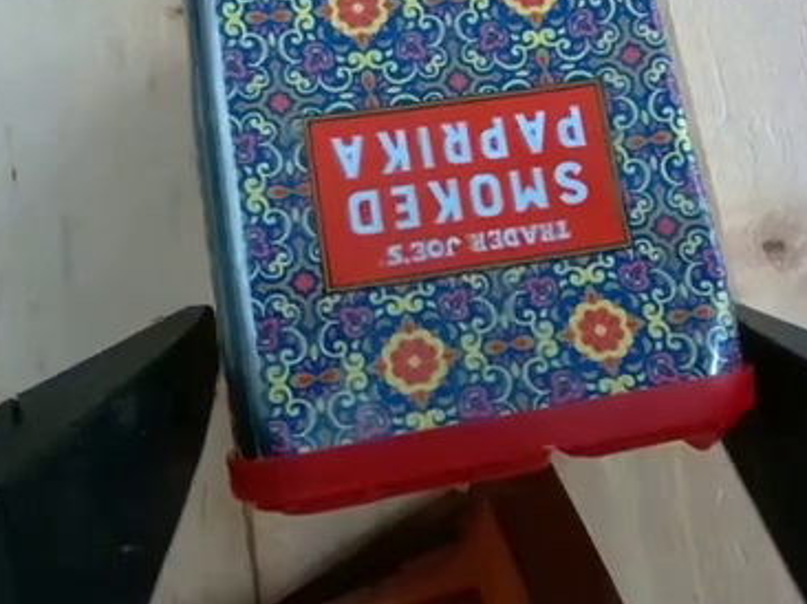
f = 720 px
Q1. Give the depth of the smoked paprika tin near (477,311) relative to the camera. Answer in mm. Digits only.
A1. 76

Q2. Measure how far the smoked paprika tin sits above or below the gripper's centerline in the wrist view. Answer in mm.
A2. 20 up

